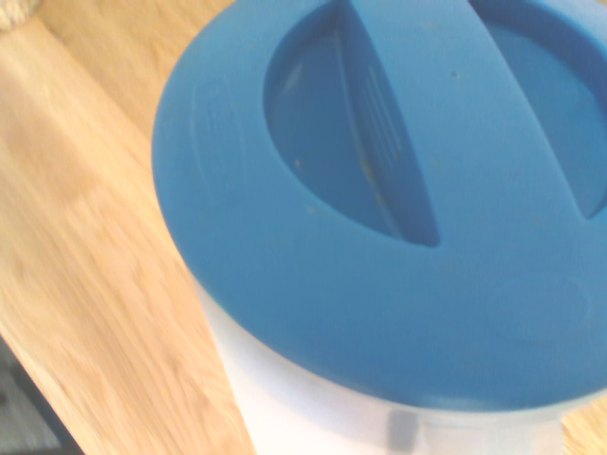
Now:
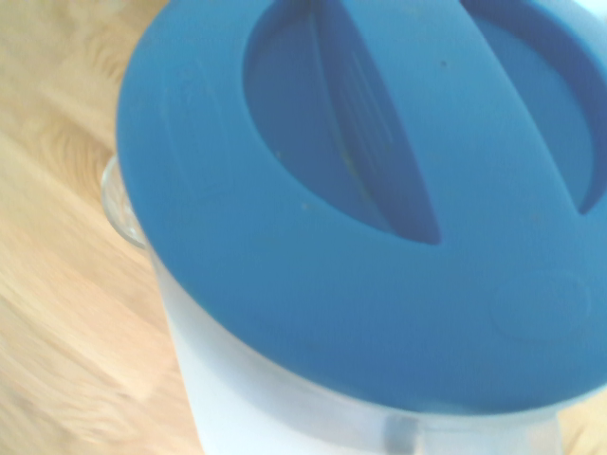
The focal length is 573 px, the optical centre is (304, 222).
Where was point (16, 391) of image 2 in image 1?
[169, 350]
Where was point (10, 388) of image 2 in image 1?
[165, 345]
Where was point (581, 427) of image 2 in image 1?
out of view
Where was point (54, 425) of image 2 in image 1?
[197, 390]
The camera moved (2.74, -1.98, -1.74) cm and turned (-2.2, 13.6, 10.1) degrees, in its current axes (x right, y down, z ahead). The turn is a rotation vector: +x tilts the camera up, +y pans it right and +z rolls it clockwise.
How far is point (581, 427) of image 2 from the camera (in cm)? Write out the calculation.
Match in image 1: out of view, so can't triangulate
Depth ≈ 54.0 cm
